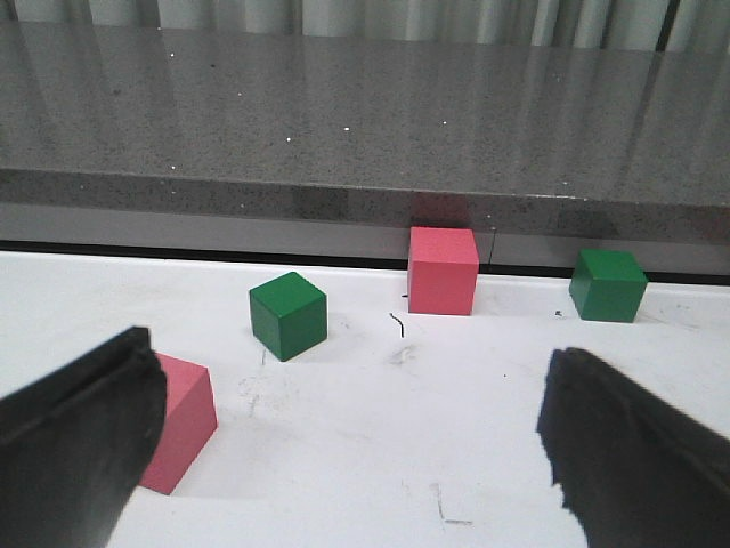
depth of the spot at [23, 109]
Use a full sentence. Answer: From where the picture was taken, the spot at [23, 109] is about 68.4 cm away.
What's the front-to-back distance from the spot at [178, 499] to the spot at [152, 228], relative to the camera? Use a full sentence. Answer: Along the optical axis, the spot at [152, 228] is offset behind the spot at [178, 499] by 21.9 cm.
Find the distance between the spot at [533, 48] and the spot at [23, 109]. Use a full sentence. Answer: distance from the spot at [533, 48] to the spot at [23, 109] is roughly 83.1 cm
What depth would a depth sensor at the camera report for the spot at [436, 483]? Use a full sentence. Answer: Measured from the camera, the spot at [436, 483] is 37.6 cm away.
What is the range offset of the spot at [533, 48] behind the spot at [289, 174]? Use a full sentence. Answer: Relative to the spot at [289, 174], the spot at [533, 48] is further back by 48.3 cm.
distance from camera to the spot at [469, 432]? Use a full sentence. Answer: In camera coordinates, the spot at [469, 432] has a depth of 41.2 cm.
